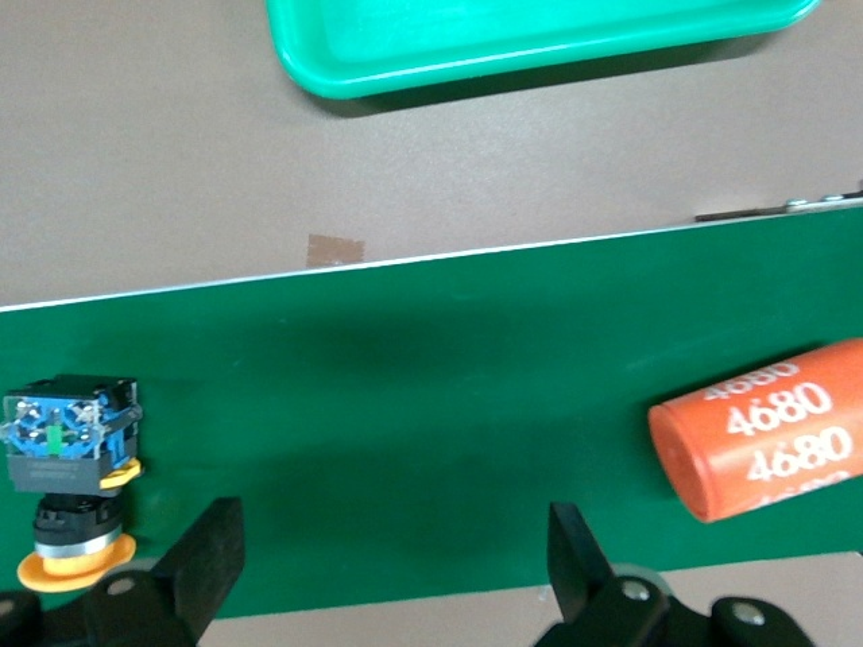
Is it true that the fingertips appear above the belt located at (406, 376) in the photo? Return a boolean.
False
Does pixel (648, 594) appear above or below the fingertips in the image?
Below
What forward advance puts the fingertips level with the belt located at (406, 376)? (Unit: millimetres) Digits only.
51
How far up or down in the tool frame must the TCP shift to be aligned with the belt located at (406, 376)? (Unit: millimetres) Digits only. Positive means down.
-34
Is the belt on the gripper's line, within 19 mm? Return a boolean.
False
